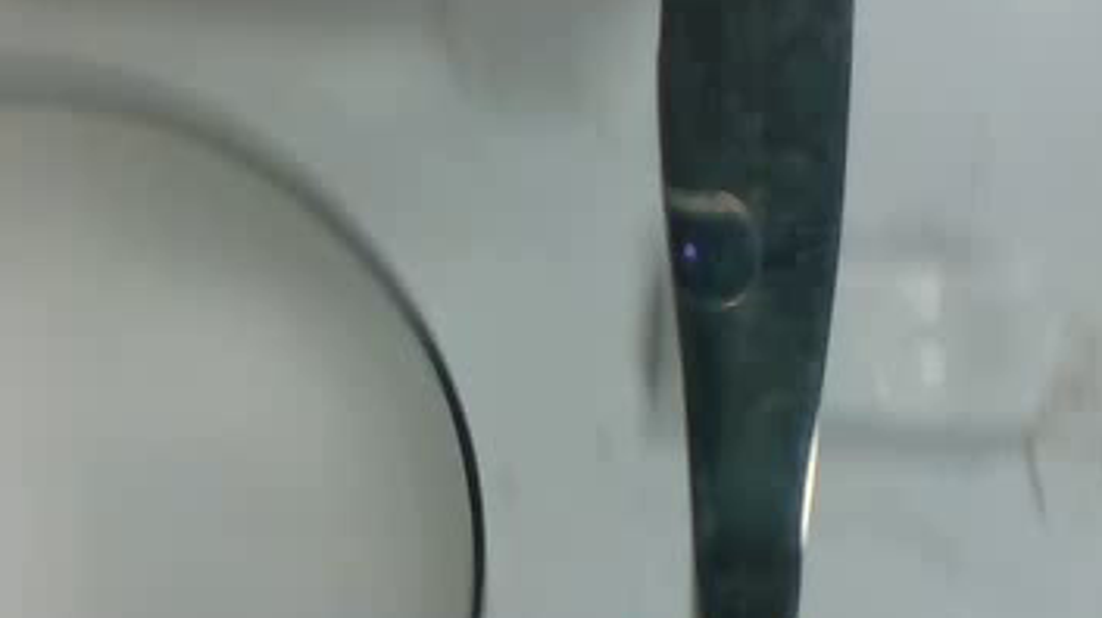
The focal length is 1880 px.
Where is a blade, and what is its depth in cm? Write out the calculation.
Location: (757, 132)
Edges: (663, 161), (844, 169)
Apparent size = √((844 - 663)² + (169 - 161)²) = 181 px
Real size ≈ 1.6 cm
Depth = focal length × real size / apparent size = 1880 × 1.6 / 181 = 16.6 cm
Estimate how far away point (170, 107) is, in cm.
38.6
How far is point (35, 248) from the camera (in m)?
0.380
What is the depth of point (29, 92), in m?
0.380
